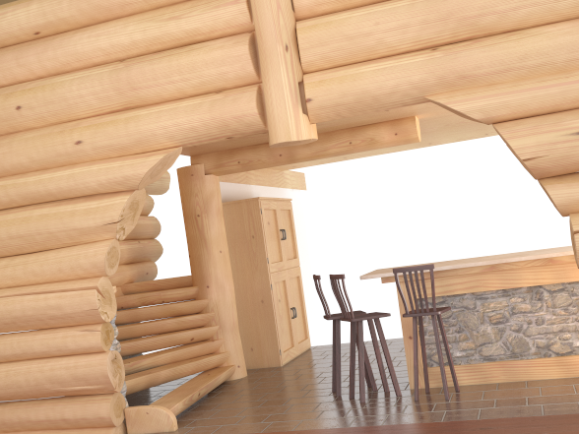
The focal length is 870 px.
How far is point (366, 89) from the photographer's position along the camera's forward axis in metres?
7.71

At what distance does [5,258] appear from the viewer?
8.83m

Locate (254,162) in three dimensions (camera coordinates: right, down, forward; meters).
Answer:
(-0.46, -0.70, 11.47)

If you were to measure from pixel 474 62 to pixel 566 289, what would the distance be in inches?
111

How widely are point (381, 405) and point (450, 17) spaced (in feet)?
12.1

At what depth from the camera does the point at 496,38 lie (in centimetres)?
751

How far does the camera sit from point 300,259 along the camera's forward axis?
16.6 meters

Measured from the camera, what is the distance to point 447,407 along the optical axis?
813 centimetres

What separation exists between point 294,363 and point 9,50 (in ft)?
19.6

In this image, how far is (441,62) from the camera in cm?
755

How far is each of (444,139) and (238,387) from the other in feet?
19.5

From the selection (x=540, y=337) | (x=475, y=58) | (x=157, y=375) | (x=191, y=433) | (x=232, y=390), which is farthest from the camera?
(x=232, y=390)

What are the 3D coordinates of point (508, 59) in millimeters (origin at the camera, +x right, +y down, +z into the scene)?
(1775, -1278, 7418)

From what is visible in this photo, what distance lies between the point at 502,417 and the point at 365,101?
2937 mm

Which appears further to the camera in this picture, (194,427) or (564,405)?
(194,427)

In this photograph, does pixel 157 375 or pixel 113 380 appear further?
pixel 157 375

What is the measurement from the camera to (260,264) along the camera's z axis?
12.3 meters

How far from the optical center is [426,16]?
7577mm

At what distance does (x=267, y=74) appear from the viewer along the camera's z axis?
7.85 m

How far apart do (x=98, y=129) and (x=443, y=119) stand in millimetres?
5173

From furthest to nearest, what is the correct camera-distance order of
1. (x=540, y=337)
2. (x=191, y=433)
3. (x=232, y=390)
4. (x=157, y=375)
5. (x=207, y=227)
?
(x=207, y=227) > (x=232, y=390) > (x=157, y=375) > (x=540, y=337) > (x=191, y=433)

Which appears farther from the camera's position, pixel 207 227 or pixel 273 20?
pixel 207 227

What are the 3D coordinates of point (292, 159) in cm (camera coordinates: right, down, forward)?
(4, -73, 1138)
